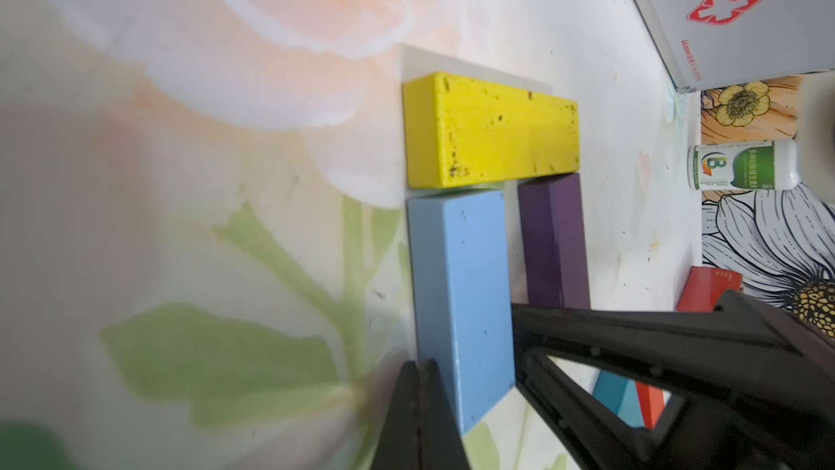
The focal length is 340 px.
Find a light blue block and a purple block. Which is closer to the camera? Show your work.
Light blue block: at (458, 243), depth ~ 9.3 cm
Purple block: at (550, 201), depth ~ 13.2 cm
Depths: 9.3 < 13.2
Closer to the camera: light blue block
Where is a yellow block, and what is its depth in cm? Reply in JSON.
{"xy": [486, 133], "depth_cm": 10.2}
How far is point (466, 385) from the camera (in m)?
0.095
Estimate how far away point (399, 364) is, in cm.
9.6
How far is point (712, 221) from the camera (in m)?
0.519
